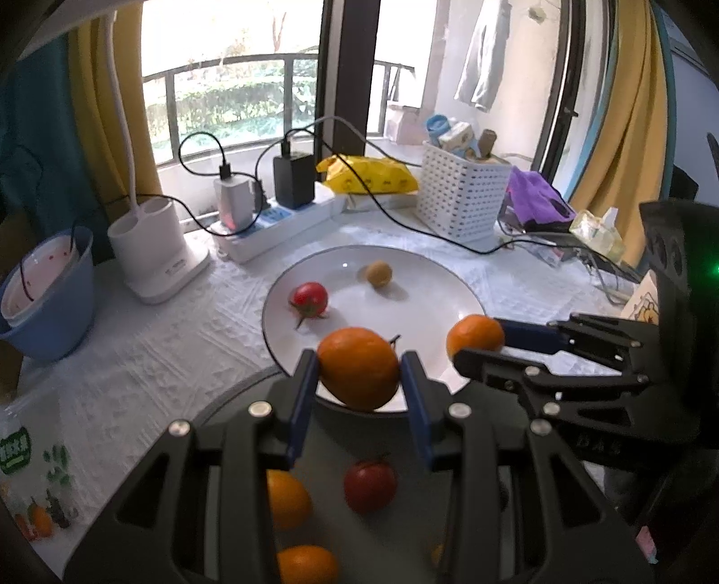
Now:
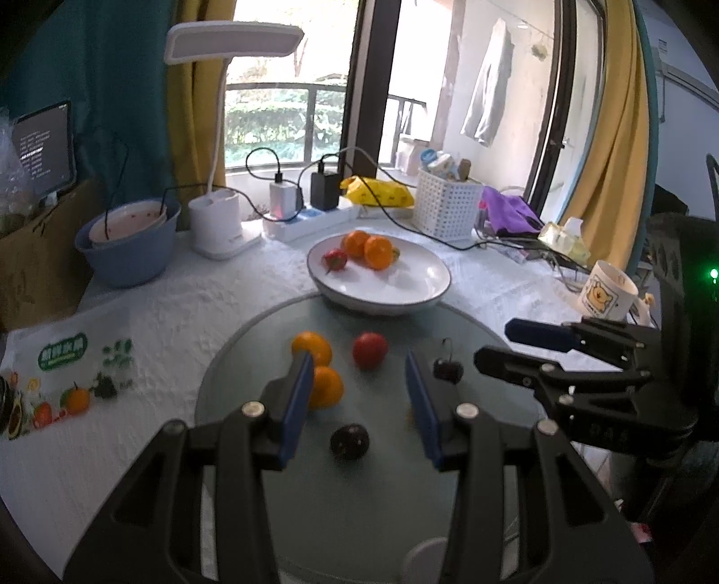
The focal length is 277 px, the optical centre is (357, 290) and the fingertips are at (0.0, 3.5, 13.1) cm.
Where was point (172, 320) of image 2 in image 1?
[101, 414]
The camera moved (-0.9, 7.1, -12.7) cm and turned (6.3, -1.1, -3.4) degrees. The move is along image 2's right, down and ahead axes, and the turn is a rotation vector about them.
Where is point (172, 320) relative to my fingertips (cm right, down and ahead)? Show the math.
Match in image 1: (101, 414)
Lens distortion: too large to triangulate
Depth ≈ 25.0 cm
Right of the camera ≈ -20.0 cm
Down from the camera ≈ 3.2 cm
Offset = (right, down, depth) - fingertips = (-20.0, 3.2, 25.0) - (0.0, 3.5, 13.1) = (-20.0, -0.3, 11.9) cm
Between the fingers? no
